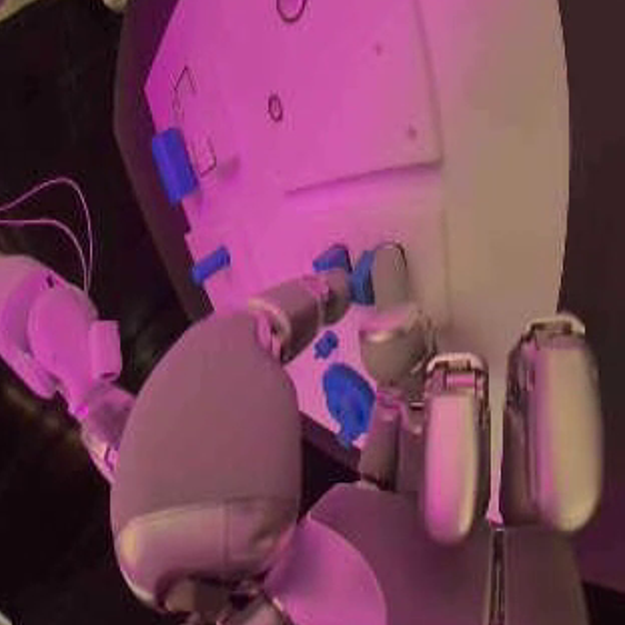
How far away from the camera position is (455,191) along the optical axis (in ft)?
0.323

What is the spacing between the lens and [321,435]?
14.69 inches

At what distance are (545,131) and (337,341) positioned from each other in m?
0.176

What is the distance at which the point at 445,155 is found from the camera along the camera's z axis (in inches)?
3.72

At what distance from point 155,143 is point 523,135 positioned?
0.301 metres

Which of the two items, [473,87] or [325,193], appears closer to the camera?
[473,87]

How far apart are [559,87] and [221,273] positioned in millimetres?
303

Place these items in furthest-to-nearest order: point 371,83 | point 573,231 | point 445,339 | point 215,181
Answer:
point 215,181
point 445,339
point 371,83
point 573,231

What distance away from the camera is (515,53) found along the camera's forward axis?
0.193 ft

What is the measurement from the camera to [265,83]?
13.8cm

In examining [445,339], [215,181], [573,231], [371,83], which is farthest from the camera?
[215,181]

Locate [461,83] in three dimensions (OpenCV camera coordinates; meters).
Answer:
(0.053, -0.070, 0.077)

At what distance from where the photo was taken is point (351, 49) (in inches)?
3.73

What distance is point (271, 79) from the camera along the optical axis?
0.437 ft

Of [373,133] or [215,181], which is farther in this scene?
[215,181]

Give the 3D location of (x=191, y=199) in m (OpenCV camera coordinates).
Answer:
(-0.149, -0.110, 0.306)

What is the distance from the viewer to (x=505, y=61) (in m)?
0.063

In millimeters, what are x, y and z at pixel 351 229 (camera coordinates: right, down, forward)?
(21, -37, 145)

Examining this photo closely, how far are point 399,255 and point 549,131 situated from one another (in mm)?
78

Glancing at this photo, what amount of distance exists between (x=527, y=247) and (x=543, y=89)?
5.0 cm

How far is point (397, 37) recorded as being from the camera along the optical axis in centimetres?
8.1

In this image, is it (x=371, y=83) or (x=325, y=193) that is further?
(x=325, y=193)

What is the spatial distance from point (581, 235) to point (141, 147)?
54.7 centimetres
